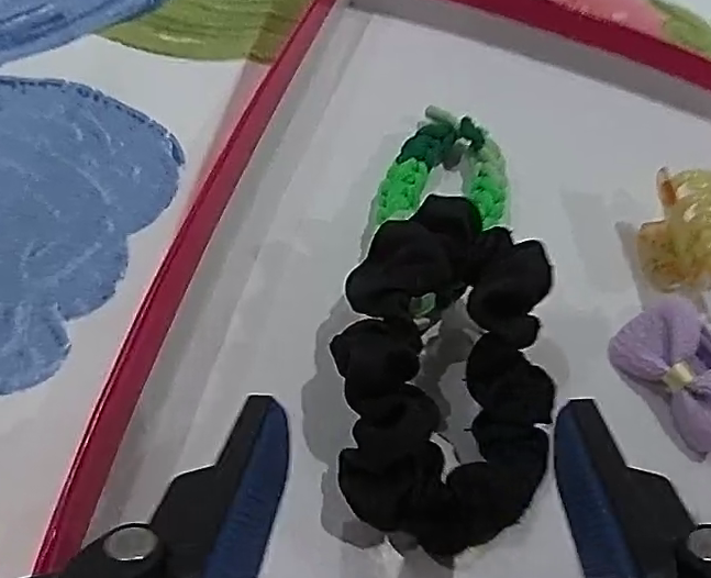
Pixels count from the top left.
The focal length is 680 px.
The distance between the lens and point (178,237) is 168 millimetres.
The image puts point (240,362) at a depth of 180 millimetres.
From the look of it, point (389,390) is 161 millimetres from the camera.
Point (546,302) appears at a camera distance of 205 millimetres.
